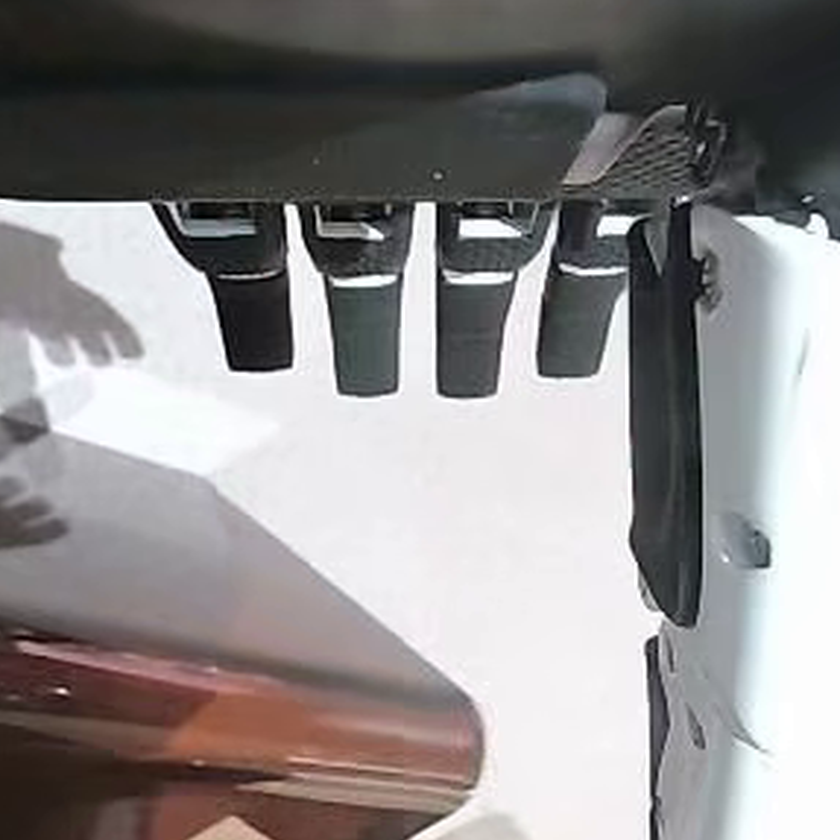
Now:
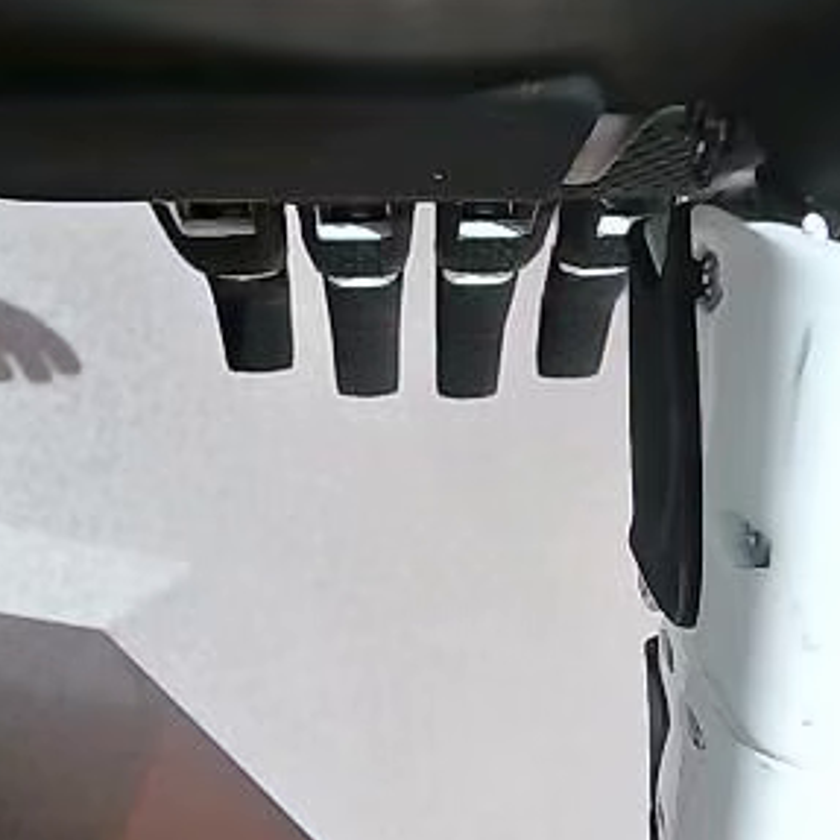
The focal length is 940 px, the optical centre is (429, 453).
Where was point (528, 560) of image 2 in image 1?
[614, 462]
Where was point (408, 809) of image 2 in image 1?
[483, 689]
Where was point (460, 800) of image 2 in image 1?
[534, 688]
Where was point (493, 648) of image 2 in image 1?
[574, 544]
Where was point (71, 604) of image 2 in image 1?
[178, 451]
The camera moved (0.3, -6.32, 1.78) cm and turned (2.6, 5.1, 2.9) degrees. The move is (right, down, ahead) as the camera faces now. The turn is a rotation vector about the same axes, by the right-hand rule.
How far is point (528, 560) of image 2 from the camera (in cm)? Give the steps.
Same point in image 1: (614, 462)
Lens distortion: small
Corrected for the turn = (614, 462) rotated by (-2.6, -5.1, -2.9) degrees = (530, 497)
Parallax in y = 497 - 560 = -63 px
Pixels from centre = 497 - 453 = 44 px
Depth = (focal length × move down - pixels from centre × move ahead) / parallax = (940 × (-6.32) - 44 × 1.78) / (-63) = (-5940.8 - 78.32) / (-63) = -6019.12 / (-63) = 95.5 cm
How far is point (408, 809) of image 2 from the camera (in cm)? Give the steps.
Same point in image 1: (483, 689)
Lens distortion: small
Corrected for the turn = (483, 689) rotated by (-2.6, -5.1, -2.9) degrees = (413, 733)
Parallax in y = 733 - 809 = -76 px
Pixels from centre = 733 - 453 = 280 px
Depth = (focal length × move down - pixels from centre × move ahead) / parallax = (940 × (-6.32) - 280 × 1.78) / (-76) = (-5940.8 - 498.4) / (-76) = -6439.2 / (-76) = 84.7 cm
